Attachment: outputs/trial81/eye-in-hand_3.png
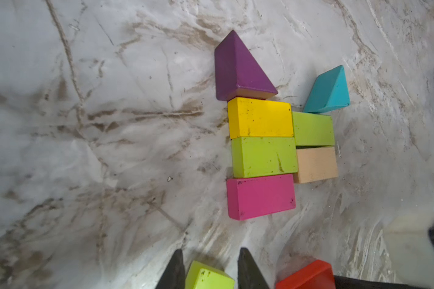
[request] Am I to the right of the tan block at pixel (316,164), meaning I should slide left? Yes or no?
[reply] no
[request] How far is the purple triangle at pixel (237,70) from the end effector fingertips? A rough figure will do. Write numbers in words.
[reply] one hundred twelve millimetres
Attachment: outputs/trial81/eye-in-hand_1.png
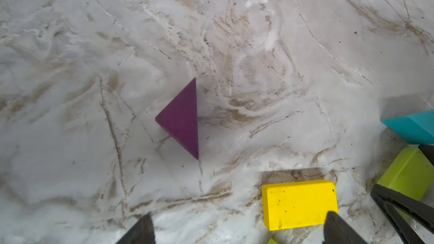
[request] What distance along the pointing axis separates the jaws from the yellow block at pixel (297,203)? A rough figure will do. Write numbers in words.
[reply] fifty-four millimetres
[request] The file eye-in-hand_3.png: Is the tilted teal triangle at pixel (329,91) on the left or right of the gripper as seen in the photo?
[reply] right
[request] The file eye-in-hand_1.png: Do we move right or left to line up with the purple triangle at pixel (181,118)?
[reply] left
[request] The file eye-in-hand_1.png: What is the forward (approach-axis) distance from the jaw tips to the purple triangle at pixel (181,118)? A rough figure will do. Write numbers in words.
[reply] sixty-seven millimetres
